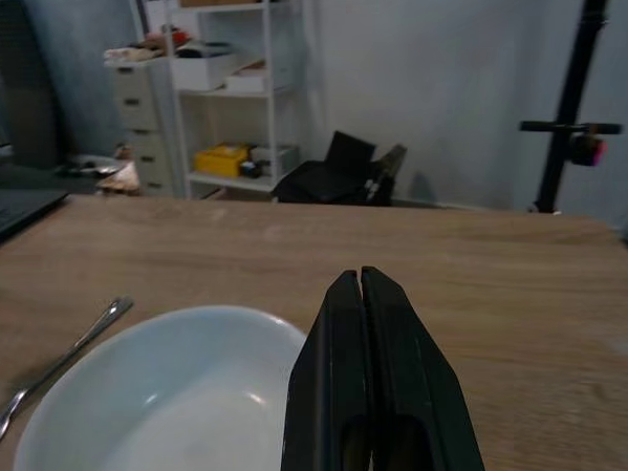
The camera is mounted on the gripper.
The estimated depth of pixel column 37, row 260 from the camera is 47 cm.
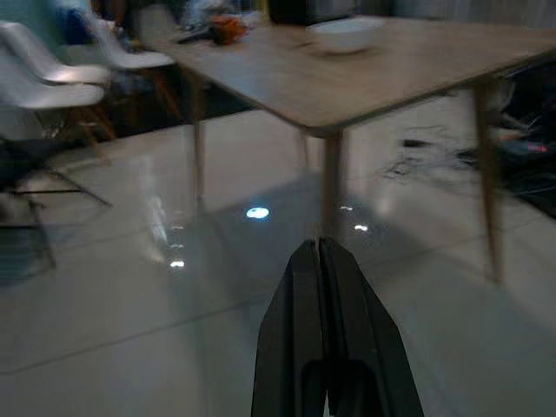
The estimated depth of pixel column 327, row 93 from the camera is 56 cm.
